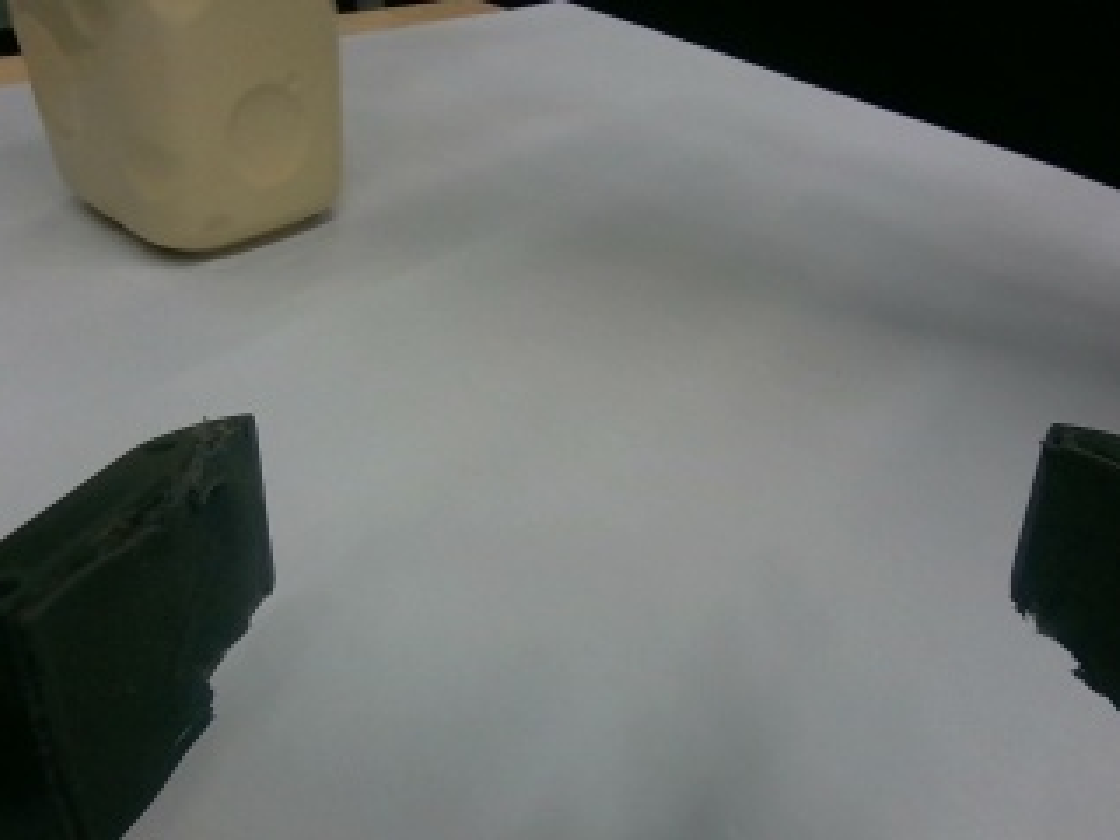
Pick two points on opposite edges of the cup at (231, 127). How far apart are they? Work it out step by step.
Actual span ≈ 9.7 cm
Opposite edges: (47, 127), (341, 127)
Span in the image = 341 − 47 = 294 px
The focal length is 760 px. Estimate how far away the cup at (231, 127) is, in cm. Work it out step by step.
Depth = focal length × actual span ÷ span in the image = 760 × 9.7 ÷ 294 = 25.1 cm
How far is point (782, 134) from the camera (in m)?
0.467
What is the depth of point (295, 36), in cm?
24.7
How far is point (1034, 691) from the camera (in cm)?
18.4
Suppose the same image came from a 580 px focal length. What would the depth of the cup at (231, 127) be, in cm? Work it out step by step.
Depth = focal length × actual span ÷ span in the image = 580 × 9.7 ÷ 294 = 19.1 cm
